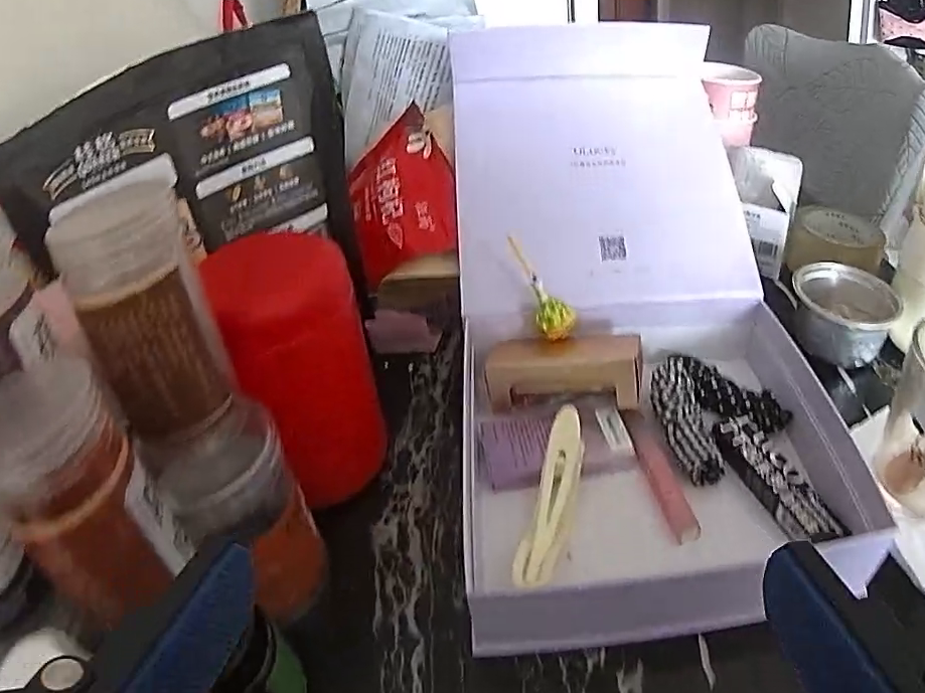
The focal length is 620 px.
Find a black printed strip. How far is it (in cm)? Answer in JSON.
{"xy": [774, 482], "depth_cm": 33.6}
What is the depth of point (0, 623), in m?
0.164
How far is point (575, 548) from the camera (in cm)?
33.5
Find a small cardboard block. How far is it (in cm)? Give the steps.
Position in the image: (566, 369)
Edge pixels: (484, 371), (641, 371)
Span in pixels = 641 - 484 = 157 px
Real span ~ 10.0 cm
Distance from the camera = focal length * real span / span in pixels = 620 * 10.0 / 157 = 39.5 cm
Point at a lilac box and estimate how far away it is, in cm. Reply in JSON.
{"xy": [608, 607], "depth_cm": 26.8}
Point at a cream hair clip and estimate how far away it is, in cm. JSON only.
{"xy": [549, 495], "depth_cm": 34.0}
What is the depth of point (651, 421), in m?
0.405
